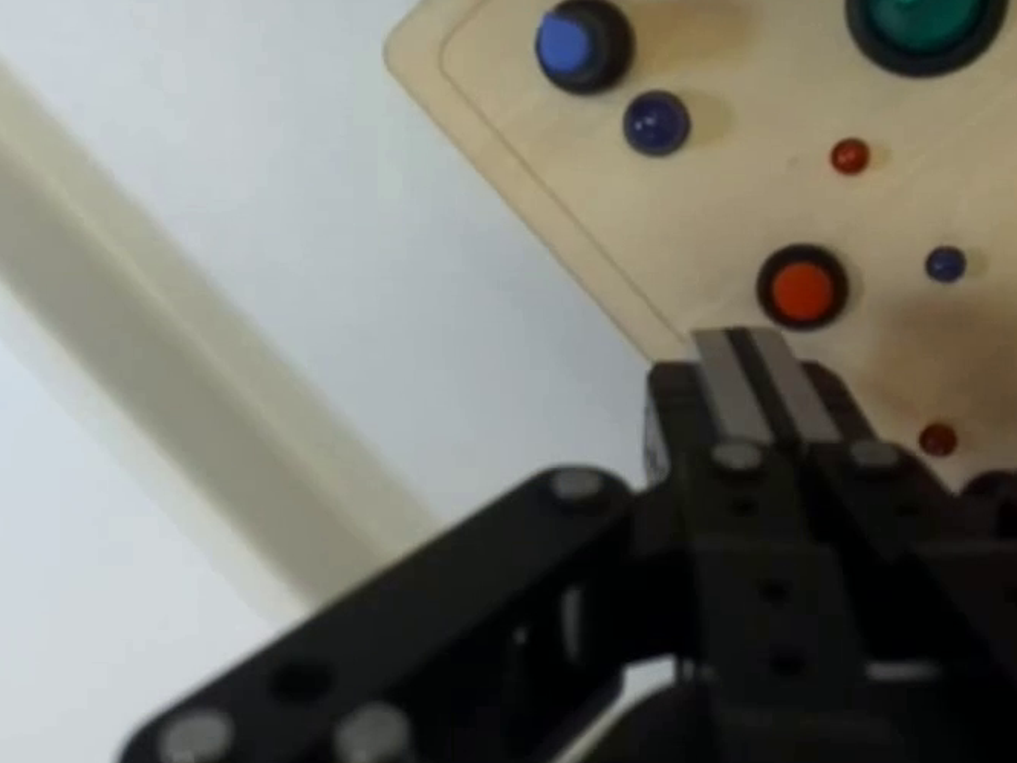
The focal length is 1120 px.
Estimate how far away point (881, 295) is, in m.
0.180
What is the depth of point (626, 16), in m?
0.179
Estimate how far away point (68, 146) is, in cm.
24.9
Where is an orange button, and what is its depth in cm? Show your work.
Pixel: (802, 288)
Opposite edges: (757, 287), (848, 287)
Apparent span = 848 - 757 = 91 px
True span ≈ 1.4 cm
Distance from the camera = focal length · true span / apparent span = 1120 · 1.4 / 91 = 17.2 cm
